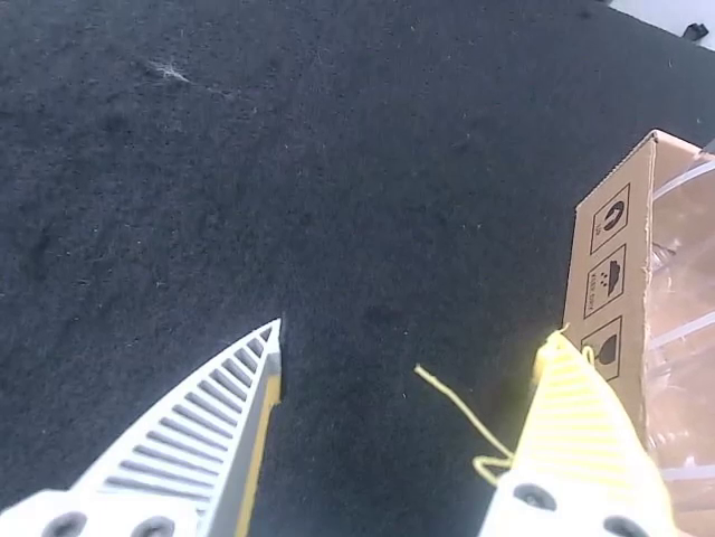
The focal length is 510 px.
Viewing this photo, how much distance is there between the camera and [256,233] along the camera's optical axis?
0.698 feet

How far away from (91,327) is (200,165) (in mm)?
85

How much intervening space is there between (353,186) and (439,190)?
4.2 cm

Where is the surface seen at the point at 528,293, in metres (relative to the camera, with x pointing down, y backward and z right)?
(0.013, -0.221, 0.080)

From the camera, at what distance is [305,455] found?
168 mm

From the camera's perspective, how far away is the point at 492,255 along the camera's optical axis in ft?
0.751

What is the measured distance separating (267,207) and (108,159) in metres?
0.071

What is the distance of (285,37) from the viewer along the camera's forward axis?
28.7cm

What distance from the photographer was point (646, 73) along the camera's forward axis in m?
0.334

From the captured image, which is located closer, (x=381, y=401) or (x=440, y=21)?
(x=381, y=401)

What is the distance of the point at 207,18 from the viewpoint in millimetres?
284

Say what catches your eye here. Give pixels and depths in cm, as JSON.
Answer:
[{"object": "box wall", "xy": [609, 270], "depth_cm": 19.5}]

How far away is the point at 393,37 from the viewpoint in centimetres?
30.6

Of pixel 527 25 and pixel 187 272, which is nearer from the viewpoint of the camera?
pixel 187 272

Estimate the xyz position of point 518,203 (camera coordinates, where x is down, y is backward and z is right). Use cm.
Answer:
(-2.9, -25.0, 8.5)

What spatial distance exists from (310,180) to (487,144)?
0.101 m

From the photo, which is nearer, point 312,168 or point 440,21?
point 312,168

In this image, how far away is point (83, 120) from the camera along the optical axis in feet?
0.753
